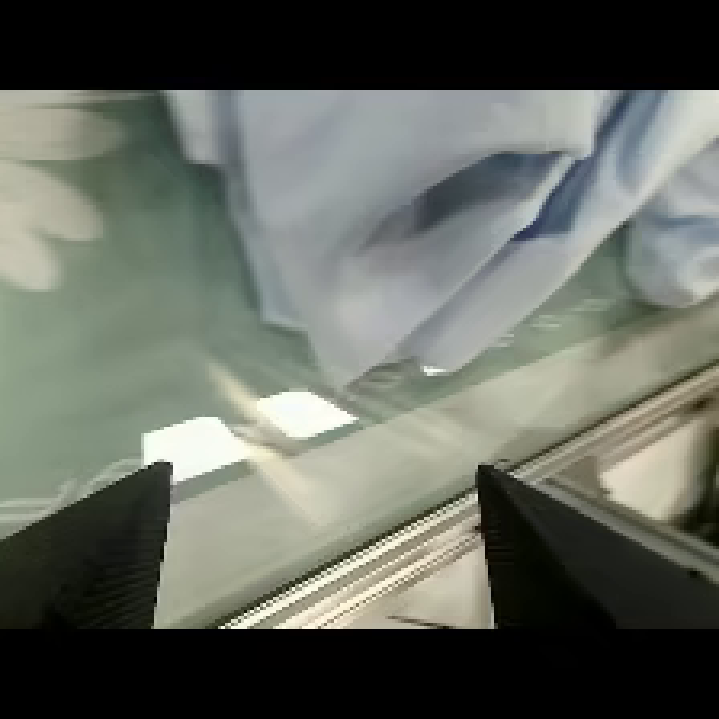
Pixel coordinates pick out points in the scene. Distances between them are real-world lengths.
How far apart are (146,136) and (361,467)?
15.5 centimetres

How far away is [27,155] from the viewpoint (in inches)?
7.99

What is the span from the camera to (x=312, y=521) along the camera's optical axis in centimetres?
30.3

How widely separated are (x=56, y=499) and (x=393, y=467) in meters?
0.144

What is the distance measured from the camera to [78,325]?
8.76 inches

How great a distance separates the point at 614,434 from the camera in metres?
0.431

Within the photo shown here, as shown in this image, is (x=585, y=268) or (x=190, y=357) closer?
(x=190, y=357)

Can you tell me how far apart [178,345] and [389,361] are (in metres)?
0.094

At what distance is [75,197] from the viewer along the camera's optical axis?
0.213m

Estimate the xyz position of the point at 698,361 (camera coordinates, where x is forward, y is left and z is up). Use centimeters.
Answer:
(48.9, -23.0, 0.7)

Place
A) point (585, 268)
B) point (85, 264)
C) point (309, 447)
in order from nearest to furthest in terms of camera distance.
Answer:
1. point (85, 264)
2. point (309, 447)
3. point (585, 268)

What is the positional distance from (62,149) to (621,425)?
0.338 meters

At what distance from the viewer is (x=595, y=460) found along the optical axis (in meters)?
0.422

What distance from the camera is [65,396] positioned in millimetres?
225

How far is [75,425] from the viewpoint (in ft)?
0.752

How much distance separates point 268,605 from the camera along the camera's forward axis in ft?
0.973

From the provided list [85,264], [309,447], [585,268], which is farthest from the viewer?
[585,268]

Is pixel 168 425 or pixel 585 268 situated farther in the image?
pixel 585 268

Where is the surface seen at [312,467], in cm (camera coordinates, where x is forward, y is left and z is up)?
(29.6, 0.8, -3.6)

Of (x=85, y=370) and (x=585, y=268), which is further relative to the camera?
(x=585, y=268)

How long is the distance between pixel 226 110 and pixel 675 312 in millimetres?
321

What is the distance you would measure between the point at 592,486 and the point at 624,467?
0.188 feet

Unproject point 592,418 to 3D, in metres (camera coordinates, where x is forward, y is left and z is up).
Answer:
(0.421, -0.140, -0.026)
